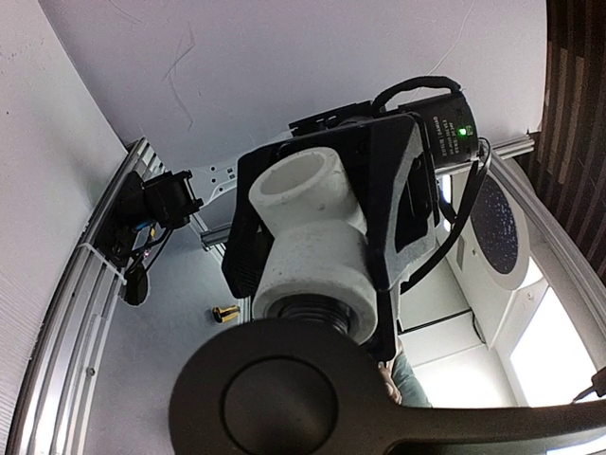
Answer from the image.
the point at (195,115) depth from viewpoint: 0.596 metres
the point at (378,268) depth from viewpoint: 0.087 metres
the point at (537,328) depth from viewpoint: 2.700 metres
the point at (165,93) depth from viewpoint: 0.555 metres
